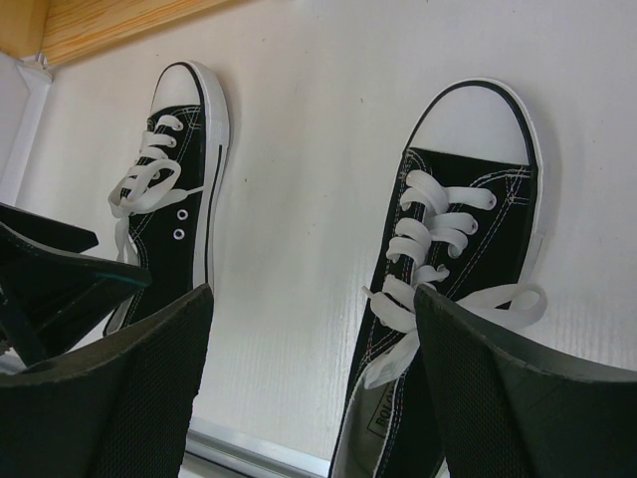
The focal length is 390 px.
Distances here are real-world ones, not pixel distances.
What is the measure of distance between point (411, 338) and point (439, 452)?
0.268ft

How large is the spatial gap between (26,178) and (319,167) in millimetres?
452

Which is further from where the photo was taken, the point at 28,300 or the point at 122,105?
the point at 122,105

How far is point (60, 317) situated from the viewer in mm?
222

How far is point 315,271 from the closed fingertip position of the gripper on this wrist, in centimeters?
14.9

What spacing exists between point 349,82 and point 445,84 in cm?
7.7

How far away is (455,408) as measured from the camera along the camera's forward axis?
0.105 meters

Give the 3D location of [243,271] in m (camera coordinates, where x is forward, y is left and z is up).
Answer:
(0.329, 0.062, -0.027)

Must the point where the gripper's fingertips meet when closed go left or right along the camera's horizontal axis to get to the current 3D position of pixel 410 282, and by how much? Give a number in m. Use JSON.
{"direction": "right", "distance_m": 0.048}

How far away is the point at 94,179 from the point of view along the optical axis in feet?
1.483

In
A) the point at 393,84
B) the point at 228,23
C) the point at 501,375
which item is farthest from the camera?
the point at 228,23

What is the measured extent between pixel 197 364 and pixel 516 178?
18.5 cm

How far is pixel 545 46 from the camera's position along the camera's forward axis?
0.249m

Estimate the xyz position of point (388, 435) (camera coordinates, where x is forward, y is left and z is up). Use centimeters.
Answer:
(20.2, -3.8, -10.2)

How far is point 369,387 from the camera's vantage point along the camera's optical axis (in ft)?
0.646

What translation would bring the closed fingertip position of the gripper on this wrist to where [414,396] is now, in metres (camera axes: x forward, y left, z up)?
(0.052, -0.053, -0.061)

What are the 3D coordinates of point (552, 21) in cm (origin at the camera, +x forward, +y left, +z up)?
(25.0, -15.3, 14.2)

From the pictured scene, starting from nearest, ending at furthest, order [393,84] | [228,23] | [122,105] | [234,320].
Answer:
[393,84] < [234,320] < [228,23] < [122,105]

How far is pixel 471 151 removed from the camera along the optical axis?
0.715 ft

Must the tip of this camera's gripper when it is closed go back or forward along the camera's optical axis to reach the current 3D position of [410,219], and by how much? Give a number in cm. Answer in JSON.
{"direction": "forward", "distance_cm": 5.5}

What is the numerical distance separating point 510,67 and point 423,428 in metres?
0.233

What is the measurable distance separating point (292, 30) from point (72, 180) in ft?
1.066

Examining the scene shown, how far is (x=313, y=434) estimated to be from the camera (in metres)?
0.276

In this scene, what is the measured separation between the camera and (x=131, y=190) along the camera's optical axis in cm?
28.6

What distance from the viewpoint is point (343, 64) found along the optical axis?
319 mm

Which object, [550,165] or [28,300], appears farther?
[550,165]

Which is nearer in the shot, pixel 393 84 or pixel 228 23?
pixel 393 84
